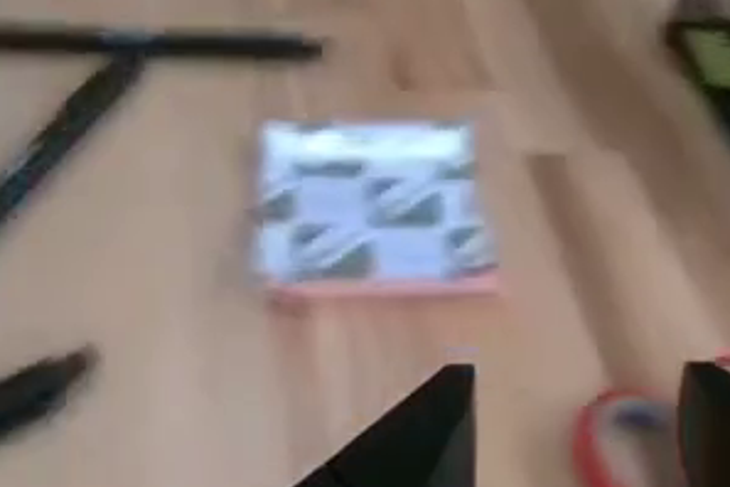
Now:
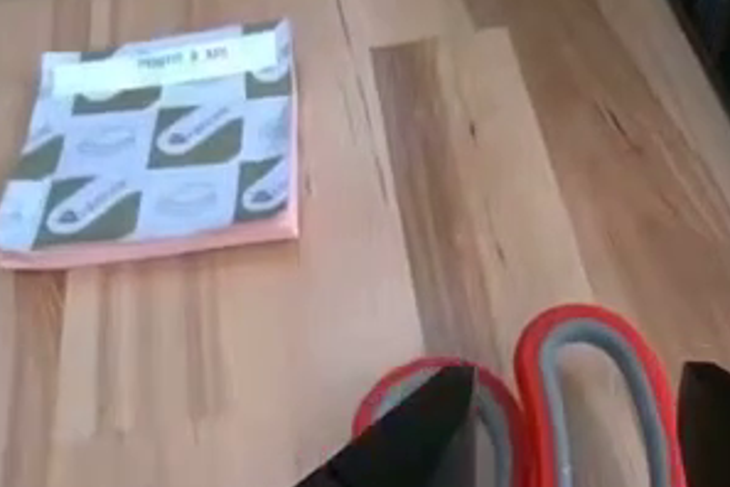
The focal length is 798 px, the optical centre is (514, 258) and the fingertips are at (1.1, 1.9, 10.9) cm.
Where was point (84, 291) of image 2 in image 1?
[329, 319]
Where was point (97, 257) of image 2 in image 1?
[347, 290]
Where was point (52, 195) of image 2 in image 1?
[298, 237]
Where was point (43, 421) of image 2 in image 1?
[314, 418]
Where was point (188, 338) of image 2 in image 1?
[421, 363]
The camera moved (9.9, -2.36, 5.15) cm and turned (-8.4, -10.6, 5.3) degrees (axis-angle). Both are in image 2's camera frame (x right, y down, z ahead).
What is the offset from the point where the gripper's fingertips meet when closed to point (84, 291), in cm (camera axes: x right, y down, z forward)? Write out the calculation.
In image 1: (329, 319)
Lens distortion: small
Without the rotation = (329, 319) rotated by (8.4, 10.6, -5.3) degrees = (481, 211)
Disparity in x = 481 − 84 = 397 px
Pixels from centre = 481 − 514 = -33 px
Depth = (focal length × move right − pixels from centre × move ahead) / disparity = (798 × 9.9 − (-33) × 5.15) / 397 = (7900.2 − (-169.95)) / 397 = 8070.15 / 397 = 20.3 cm
Right of the camera = (x − centre x) × depth / focal length = (84 − 514) × 20.3 / 798 = -10.9 cm
Down from the camera = (y − centre y) × depth / focal length = (291 − 258) × 20.3 / 798 = 0.8 cm
Offset = (right, down, depth) − fingertips = (-10.9, 0.8, 20.3) − (1.1, 1.9, 10.9) = (-12.0, -1.1, 9.4) cm
Between the fingers? no
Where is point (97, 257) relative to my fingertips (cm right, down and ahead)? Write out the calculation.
In image 1: (347, 290)
Lens distortion: small
Without the rotation = (347, 290) rotated by (8.4, 10.6, -5.3) degrees = (495, 181)
Disparity in x = 495 − 97 = 398 px
Pixels from centre = 495 − 514 = -19 px
Depth = (focal length × move right − pixels from centre × move ahead) / disparity = (798 × 9.9 − (-19) × 5.15) / 398 = (7900.2 − (-97.85)) / 398 = 7998.05 / 398 = 20.1 cm
Right of the camera = (x − centre x) × depth / focal length = (97 − 514) × 20.1 / 798 = -10.5 cm
Down from the camera = (y − centre y) × depth / focal length = (257 − 258) × 20.1 / 798 = 0.0 cm
Offset = (right, down, depth) − fingertips = (-10.5, 0.0, 20.1) − (1.1, 1.9, 10.9) = (-11.6, -1.9, 9.2) cm
Between the fingers? no
